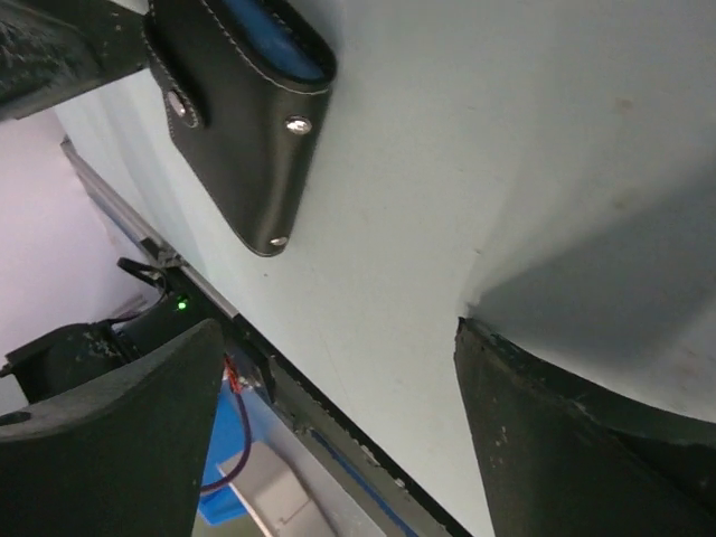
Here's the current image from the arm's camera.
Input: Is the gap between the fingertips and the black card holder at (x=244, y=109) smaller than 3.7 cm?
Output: nope
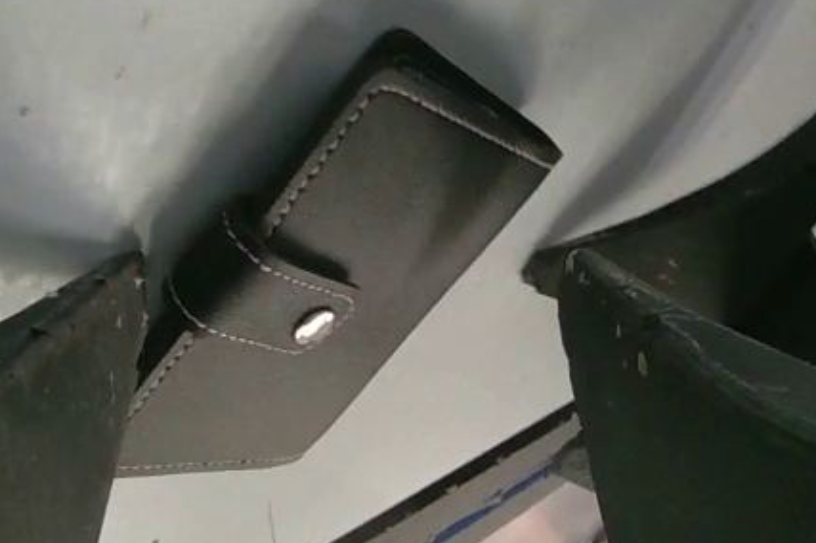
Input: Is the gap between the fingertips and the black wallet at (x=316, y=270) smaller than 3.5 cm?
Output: yep
